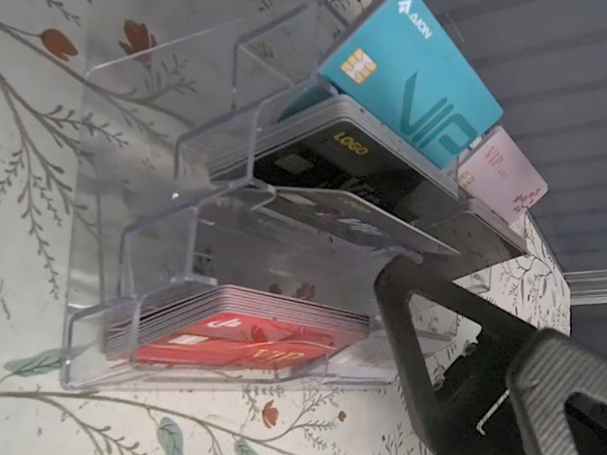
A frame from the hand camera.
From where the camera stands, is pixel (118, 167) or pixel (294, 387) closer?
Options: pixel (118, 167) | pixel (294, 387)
pixel (118, 167)
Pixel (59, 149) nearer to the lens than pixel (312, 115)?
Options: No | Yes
No
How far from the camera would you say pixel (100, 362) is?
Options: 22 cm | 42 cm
22 cm
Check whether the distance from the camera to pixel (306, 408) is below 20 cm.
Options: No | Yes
No
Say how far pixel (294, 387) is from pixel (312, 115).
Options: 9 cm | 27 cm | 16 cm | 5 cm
16 cm
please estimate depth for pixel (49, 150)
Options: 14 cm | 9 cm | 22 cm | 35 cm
22 cm
